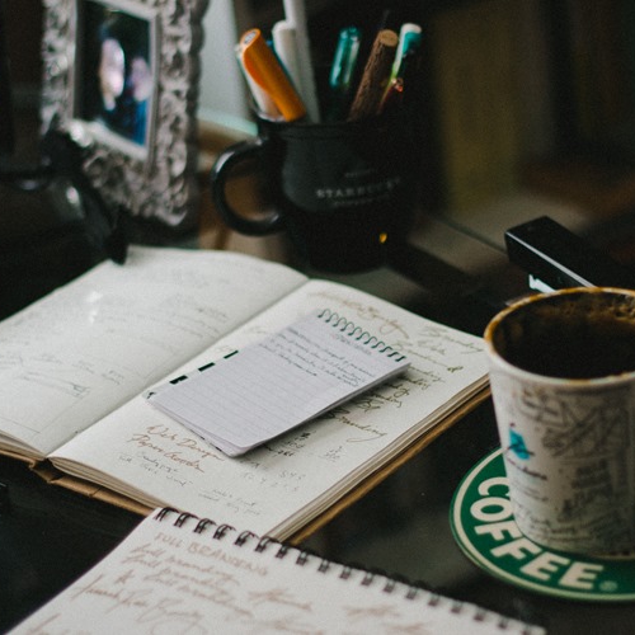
Input: Work out whether the white ceramic coffee mug or the pen at pixel column 269, row 75 is the more distant one.
Output: the pen
Input: Grasp planning: width of the blue pen at pixel column 343, row 71?
Output: 0.014 m
Input: How wide should I open the fingers to get around the pen at pixel column 269, row 75?
Output: 0.016 m
